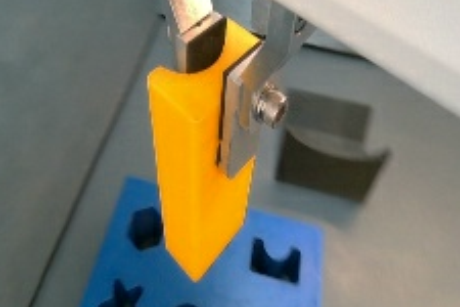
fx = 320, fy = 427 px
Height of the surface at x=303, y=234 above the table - 0.05 meters.
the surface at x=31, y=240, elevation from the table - 0.03 meters.
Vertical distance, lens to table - 0.35 meters.
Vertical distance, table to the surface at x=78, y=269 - 0.00 meters.
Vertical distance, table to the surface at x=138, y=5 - 0.04 meters.
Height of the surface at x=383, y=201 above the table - 0.00 meters.
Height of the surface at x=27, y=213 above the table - 0.05 meters.
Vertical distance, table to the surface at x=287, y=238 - 0.05 meters.
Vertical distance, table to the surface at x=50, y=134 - 0.06 meters.
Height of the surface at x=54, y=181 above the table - 0.04 meters.
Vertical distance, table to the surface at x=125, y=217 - 0.05 meters.
